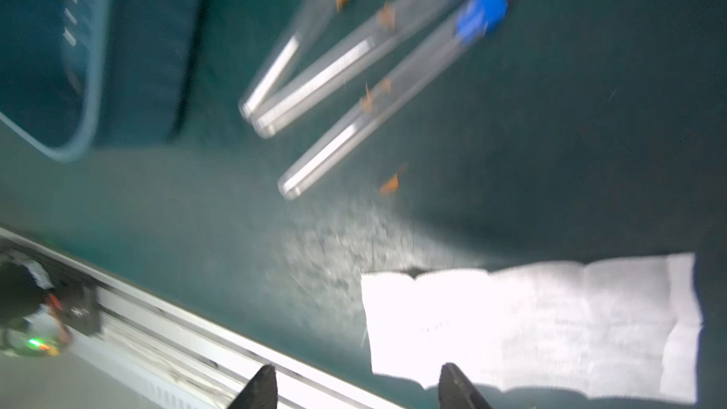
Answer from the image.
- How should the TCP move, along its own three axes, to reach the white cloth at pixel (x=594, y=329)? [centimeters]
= 13.1 right, then 2.4 down, then 4.7 forward
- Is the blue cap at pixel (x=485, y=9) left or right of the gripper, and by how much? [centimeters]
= 6.5 right
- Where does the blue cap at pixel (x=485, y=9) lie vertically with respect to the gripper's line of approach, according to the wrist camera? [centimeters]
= 12.0 up
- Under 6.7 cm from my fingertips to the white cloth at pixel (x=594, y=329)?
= No.
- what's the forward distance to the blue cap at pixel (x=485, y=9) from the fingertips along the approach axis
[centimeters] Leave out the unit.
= 10.6
